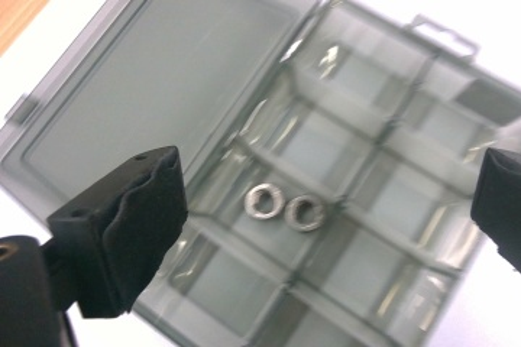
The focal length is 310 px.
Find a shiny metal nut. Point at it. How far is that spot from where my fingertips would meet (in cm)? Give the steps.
Where the fingertips would meet: pixel (335, 191), depth ≈ 11.2 cm
Shiny metal nut: pixel (265, 190), depth ≈ 18.9 cm
Ahead = object depth - fingertip depth = 18.9 - 11.2 = 7.7 cm
Right of the fingertips ≈ -3.5 cm
Down from the fingertips ≈ 0.4 cm
Distance = √(ahead² + right² + down²) = √(7.7² + (-3.5)² + 0.4²) = 8.5 cm
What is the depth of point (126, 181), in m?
0.071
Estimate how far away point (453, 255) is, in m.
0.183
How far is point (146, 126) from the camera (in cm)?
20.1
